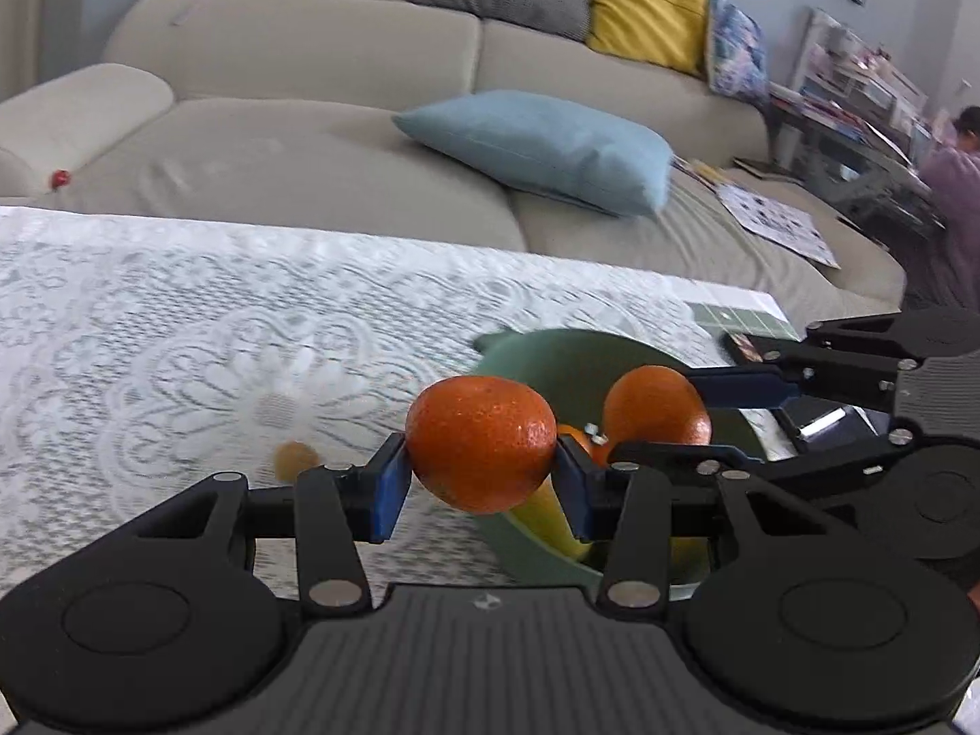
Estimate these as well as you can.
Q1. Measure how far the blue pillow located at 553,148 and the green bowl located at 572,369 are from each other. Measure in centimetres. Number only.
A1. 49.7

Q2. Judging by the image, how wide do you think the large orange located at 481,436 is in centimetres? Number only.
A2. 4.2

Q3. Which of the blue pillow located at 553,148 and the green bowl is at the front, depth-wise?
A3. green bowl

